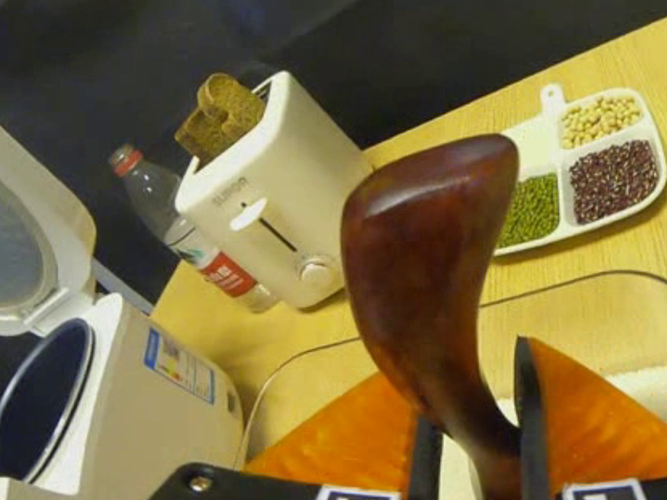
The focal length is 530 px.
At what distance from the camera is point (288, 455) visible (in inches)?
4.07

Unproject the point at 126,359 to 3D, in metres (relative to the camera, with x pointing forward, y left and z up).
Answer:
(0.316, 0.138, -0.086)

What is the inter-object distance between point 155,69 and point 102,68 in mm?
98

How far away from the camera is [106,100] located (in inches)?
28.48

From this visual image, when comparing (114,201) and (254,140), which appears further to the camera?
(114,201)

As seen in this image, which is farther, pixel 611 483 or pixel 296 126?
pixel 296 126

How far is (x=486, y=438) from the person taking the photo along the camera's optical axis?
0.370 feet

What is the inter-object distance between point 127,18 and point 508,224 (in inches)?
23.25

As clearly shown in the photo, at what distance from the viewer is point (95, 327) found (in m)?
0.35

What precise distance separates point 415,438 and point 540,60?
1.862ft

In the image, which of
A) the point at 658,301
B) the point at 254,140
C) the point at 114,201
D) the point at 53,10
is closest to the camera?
the point at 658,301

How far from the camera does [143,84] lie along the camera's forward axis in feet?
2.26

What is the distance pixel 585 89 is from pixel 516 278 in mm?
237

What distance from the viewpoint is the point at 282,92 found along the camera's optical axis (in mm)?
443

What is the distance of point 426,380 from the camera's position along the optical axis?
0.325ft

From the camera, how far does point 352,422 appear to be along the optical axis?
0.12 m

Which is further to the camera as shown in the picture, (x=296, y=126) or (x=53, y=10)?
(x=53, y=10)

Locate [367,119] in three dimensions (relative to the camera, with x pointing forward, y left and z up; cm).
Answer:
(65.9, -4.2, 19.1)

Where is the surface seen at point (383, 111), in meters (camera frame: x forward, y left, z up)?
(0.645, -0.061, 0.200)

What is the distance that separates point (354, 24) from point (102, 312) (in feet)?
1.49

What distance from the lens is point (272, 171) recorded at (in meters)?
0.38

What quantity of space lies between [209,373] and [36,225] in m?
0.17

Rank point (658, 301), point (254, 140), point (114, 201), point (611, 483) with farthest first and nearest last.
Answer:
point (114, 201) → point (254, 140) → point (658, 301) → point (611, 483)
